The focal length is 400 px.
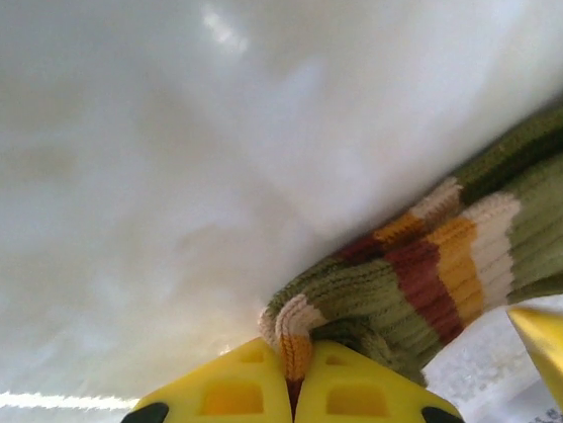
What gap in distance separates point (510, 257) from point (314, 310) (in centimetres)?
5.4

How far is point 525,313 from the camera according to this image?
118 mm

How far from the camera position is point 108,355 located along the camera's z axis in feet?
0.241

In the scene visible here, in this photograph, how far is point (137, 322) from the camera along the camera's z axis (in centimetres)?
7.0

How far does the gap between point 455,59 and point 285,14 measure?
3.1cm

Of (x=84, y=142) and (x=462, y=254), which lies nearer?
(x=84, y=142)

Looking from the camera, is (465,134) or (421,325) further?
(421,325)

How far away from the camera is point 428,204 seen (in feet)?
0.269

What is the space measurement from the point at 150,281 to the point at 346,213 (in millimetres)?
37

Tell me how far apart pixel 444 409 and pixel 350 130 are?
0.152ft

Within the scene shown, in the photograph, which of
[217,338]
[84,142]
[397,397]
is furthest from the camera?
[217,338]

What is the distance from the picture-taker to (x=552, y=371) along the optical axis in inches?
4.97

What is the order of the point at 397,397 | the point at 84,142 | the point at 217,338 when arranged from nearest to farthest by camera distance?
the point at 84,142 < the point at 397,397 < the point at 217,338

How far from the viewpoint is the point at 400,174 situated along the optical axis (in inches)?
2.96

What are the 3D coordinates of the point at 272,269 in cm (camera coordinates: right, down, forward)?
(-0.2, 1.1, 7.7)

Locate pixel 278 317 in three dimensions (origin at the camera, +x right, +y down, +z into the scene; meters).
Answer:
(-0.001, 0.022, 0.081)

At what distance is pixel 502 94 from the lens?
0.072 m

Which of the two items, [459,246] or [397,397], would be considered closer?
[397,397]

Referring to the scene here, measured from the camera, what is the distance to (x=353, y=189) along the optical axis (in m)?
0.072

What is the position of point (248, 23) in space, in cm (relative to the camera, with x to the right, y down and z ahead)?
(-0.4, -2.1, 4.4)

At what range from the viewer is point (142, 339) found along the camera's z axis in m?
0.074

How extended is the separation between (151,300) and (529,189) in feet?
0.258
